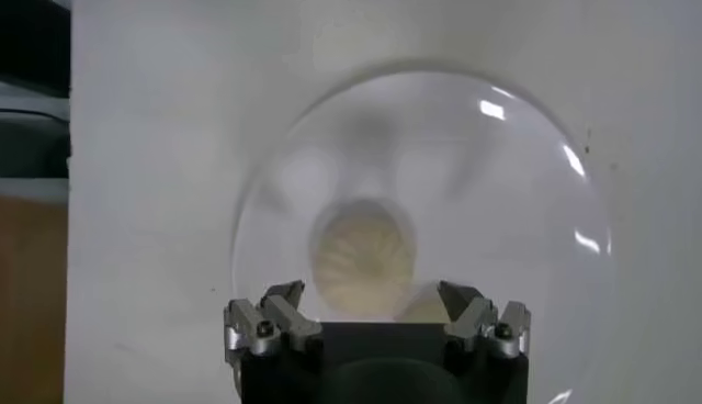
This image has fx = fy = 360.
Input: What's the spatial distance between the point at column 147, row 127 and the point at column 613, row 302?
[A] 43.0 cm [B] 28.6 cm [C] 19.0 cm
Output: [A]
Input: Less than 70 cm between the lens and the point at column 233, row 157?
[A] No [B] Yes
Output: [B]
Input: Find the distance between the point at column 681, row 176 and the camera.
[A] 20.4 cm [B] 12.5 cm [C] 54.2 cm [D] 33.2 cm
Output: [D]
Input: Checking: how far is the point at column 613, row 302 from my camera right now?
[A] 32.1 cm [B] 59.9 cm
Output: [A]
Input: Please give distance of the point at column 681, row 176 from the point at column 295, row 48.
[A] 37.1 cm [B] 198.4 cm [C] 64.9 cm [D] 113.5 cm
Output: [A]
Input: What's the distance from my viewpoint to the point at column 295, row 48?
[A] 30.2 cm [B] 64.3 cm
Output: [A]
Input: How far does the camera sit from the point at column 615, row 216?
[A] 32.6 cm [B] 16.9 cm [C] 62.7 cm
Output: [A]
